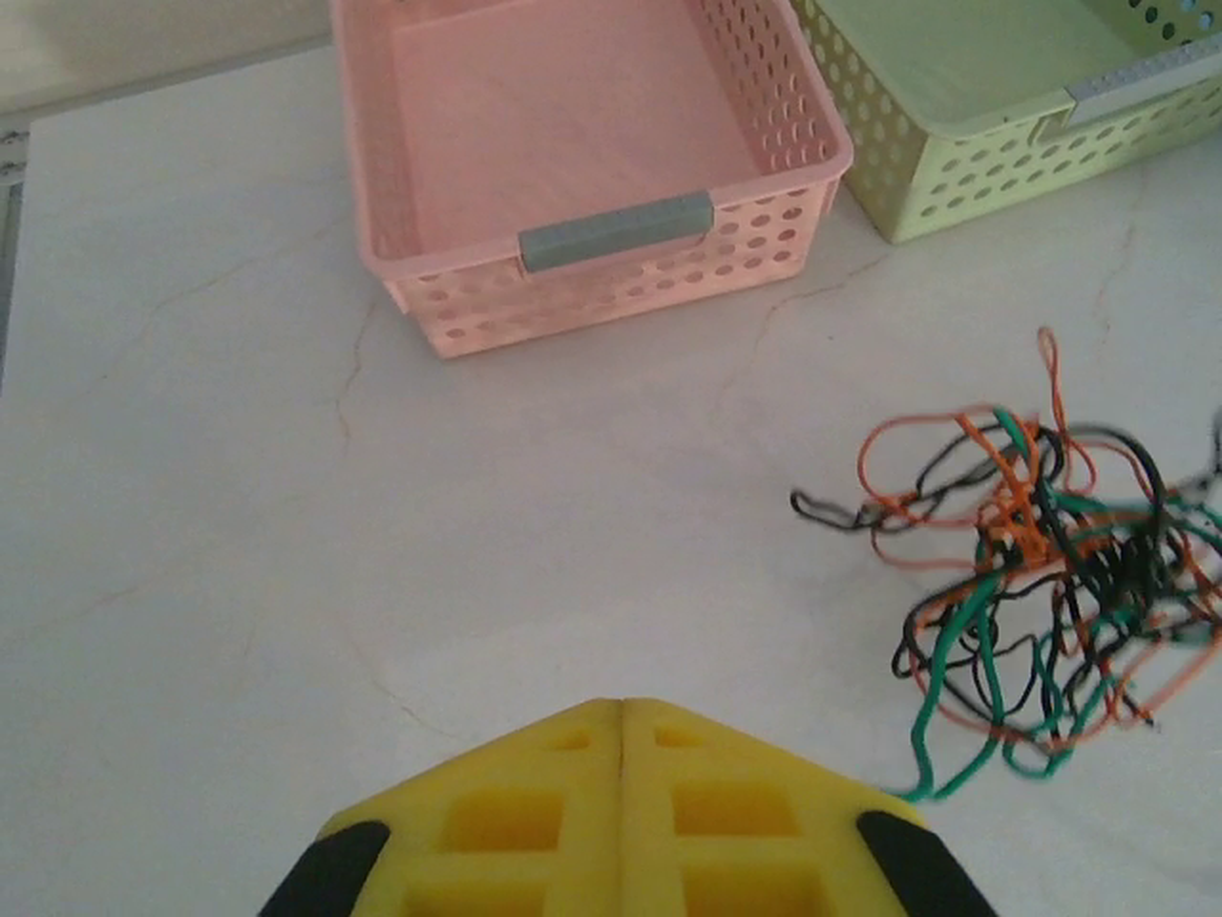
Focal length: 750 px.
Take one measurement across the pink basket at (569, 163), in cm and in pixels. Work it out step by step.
Physical span ≈ 21.0 cm
Edge pixels: (356, 183), (841, 122)
Span in the image = √((841 - 356)² + (183 - 122)²) = 489 px
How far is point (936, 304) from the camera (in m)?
0.369
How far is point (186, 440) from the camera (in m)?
0.373
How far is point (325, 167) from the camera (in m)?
0.446
